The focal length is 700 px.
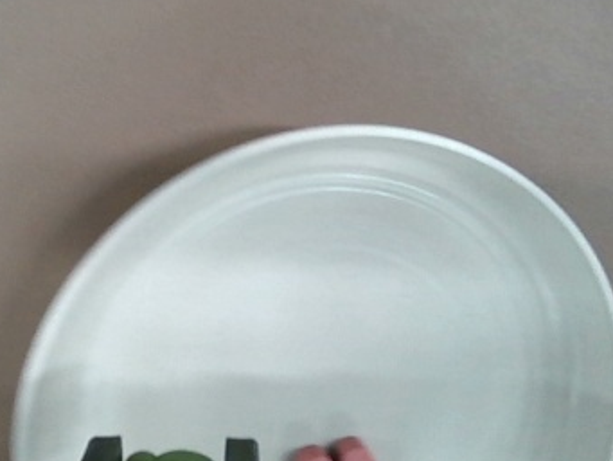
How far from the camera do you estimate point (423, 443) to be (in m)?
0.25

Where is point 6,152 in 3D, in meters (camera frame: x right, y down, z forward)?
(-0.090, -0.023, 0.199)

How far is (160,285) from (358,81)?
89 millimetres

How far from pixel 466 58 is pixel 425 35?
0.053 feet

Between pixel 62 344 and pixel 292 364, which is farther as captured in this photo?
pixel 292 364

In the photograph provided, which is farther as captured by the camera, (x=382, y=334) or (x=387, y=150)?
(x=382, y=334)

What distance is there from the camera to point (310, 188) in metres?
0.22

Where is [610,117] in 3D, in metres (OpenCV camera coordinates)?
(0.103, -0.038, 0.251)

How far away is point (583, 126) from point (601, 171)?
18mm

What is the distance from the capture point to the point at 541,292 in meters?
0.24

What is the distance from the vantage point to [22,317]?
0.21m

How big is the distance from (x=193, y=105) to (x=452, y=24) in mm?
87

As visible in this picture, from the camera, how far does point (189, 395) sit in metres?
0.23

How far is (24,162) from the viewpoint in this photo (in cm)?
20.1

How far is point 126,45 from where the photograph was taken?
0.663 ft

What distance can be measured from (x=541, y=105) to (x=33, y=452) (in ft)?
0.64

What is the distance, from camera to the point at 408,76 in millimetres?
228

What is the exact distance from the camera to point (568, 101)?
24.5 centimetres

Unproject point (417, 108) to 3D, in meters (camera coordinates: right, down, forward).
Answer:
(0.035, -0.039, 0.231)

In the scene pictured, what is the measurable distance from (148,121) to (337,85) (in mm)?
60
